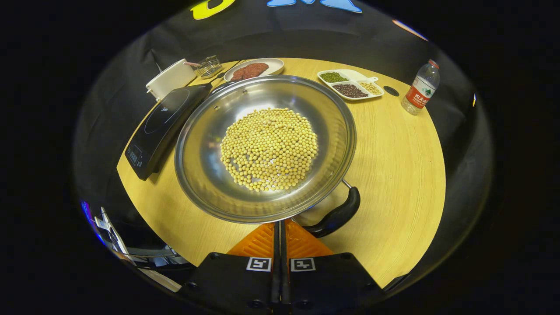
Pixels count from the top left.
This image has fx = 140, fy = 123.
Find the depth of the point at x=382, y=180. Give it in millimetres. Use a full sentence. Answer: The point at x=382, y=180 lies at roughly 187 millimetres from the camera.
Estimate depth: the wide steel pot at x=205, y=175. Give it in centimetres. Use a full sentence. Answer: The camera sees the wide steel pot at x=205, y=175 at a depth of 18.6 centimetres.
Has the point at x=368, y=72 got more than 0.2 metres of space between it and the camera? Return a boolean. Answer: True
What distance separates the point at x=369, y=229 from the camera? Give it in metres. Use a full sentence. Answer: The point at x=369, y=229 has a depth from the camera of 0.156 metres.
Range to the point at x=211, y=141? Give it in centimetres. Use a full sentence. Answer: The distance between the lens and the point at x=211, y=141 is 22.1 centimetres.
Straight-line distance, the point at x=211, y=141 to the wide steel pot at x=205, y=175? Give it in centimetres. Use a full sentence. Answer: The segment joining the point at x=211, y=141 and the wide steel pot at x=205, y=175 has a length of 7.3 centimetres.
